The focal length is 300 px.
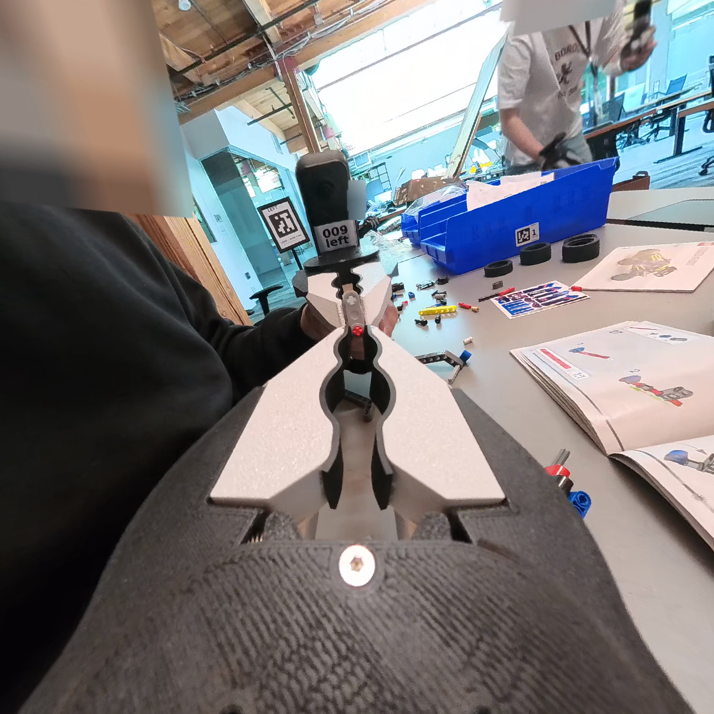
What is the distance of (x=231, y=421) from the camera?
0.269 ft

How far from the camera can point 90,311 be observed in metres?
0.21

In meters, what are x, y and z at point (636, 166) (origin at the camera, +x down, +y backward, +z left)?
(-2.663, -4.194, -3.908)

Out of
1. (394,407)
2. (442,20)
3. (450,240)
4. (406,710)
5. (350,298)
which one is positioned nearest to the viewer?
(406,710)

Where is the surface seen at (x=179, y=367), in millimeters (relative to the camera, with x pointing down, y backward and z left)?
(10, -266, 158)

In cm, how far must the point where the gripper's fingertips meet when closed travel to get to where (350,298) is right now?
1.7

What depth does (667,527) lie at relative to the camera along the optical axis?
5.31 inches

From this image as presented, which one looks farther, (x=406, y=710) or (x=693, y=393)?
(x=693, y=393)

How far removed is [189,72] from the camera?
4061mm

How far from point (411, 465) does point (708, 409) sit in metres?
0.20

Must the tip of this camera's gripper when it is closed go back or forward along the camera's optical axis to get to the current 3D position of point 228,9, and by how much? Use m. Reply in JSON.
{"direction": "forward", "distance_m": 3.405}

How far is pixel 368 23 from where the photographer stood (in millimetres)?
3983

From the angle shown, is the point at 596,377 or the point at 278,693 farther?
the point at 596,377

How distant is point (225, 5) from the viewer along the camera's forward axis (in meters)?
3.48

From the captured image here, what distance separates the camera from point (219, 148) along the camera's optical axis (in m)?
4.54

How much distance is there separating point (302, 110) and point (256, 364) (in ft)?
18.18

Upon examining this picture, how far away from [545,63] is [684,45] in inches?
195.03

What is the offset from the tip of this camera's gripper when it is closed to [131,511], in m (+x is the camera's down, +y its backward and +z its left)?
(0.110, -0.032, 0.139)

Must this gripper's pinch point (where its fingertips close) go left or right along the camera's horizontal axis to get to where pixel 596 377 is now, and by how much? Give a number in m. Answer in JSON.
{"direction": "right", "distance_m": 0.166}

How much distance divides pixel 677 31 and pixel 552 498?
703.4 cm

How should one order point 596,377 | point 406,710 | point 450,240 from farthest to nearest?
point 450,240, point 596,377, point 406,710

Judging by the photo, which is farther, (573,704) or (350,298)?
(350,298)

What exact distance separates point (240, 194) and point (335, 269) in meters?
5.72

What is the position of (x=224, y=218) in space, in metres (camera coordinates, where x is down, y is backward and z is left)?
(-2.293, -4.959, 2.201)

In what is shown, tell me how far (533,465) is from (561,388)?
0.17m

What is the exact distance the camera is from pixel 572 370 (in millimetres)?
226

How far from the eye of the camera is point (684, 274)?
305 millimetres
